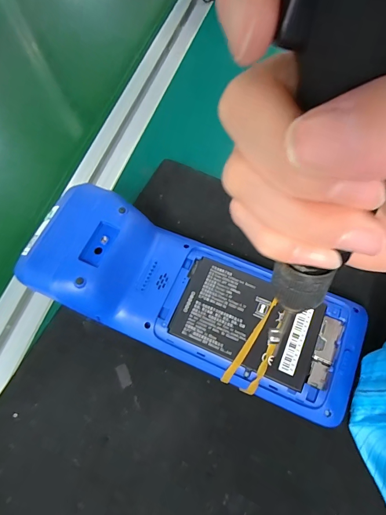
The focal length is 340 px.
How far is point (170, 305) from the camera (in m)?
0.193
